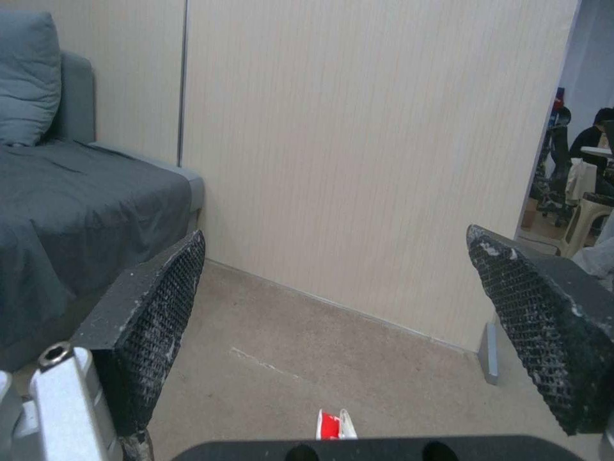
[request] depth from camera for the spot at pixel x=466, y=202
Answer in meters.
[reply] 1.038 meters.
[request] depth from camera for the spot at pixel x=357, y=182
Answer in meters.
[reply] 1.130 meters.
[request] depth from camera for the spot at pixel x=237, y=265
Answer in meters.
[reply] 1.382 meters.
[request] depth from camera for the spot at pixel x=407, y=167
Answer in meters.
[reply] 1.063 meters.
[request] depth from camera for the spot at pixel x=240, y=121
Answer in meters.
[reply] 1.204 meters.
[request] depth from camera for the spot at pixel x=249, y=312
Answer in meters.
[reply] 1.124 meters.
